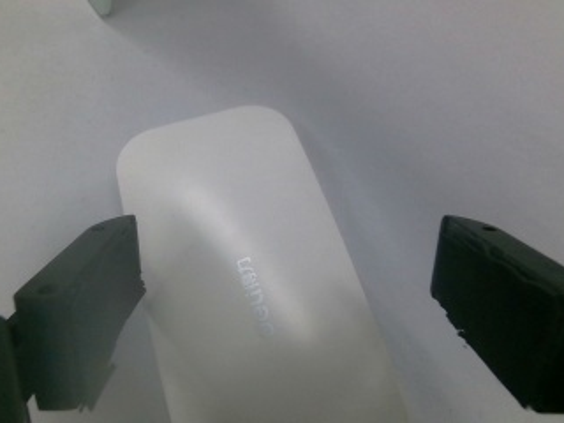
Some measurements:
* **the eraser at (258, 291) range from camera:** 10.8 centimeters
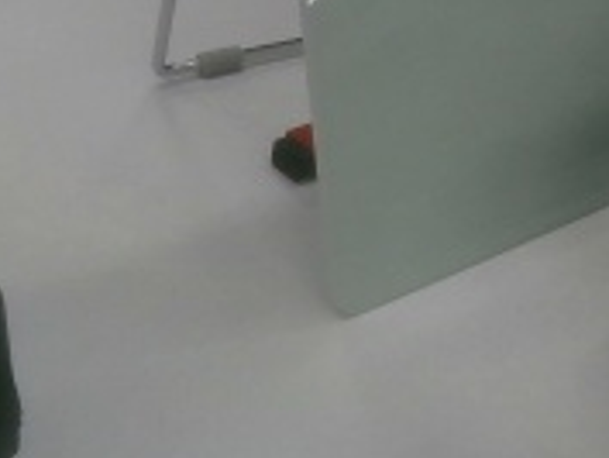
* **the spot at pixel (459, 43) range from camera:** 21.1 centimeters
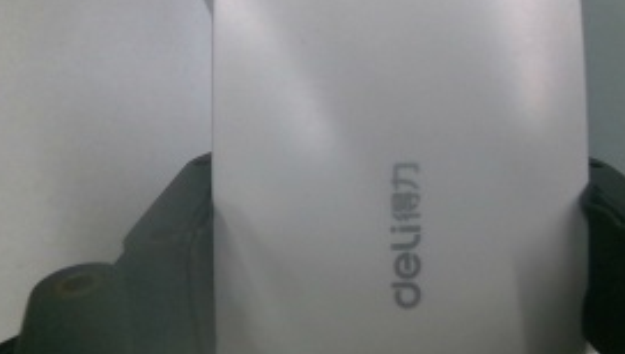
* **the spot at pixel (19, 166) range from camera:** 18.1 centimeters
